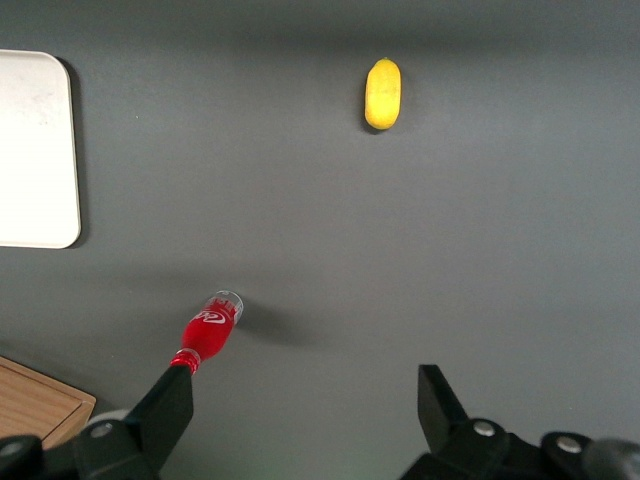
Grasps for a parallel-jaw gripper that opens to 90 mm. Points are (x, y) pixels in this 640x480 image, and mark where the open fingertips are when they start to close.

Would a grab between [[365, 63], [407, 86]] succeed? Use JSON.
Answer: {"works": true}

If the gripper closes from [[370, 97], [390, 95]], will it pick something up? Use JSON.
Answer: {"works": false, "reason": "too_narrow"}

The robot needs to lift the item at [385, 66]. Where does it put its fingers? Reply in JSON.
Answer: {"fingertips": [[357, 96], [403, 96]]}

